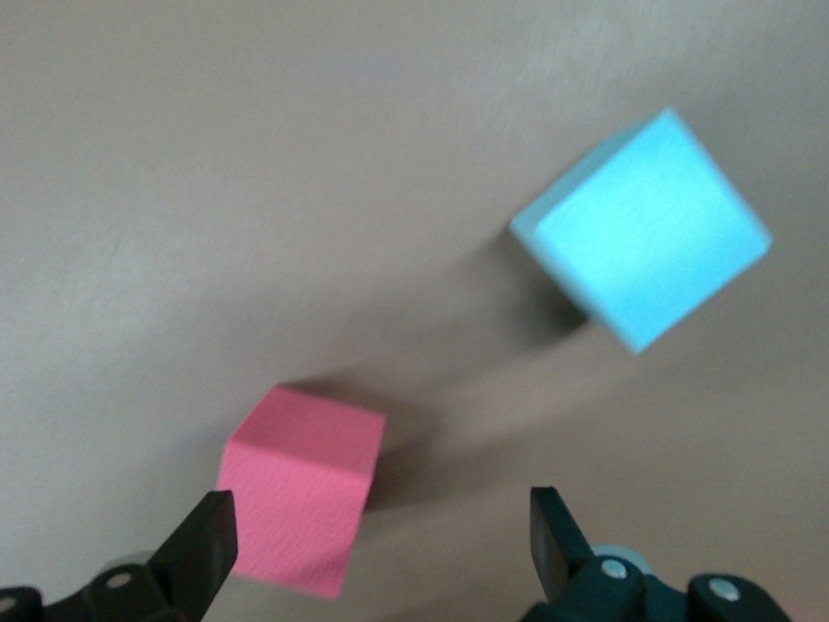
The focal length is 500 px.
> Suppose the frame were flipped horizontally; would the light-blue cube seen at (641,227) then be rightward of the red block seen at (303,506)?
No
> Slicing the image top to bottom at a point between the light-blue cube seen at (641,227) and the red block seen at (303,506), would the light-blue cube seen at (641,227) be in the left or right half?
Right
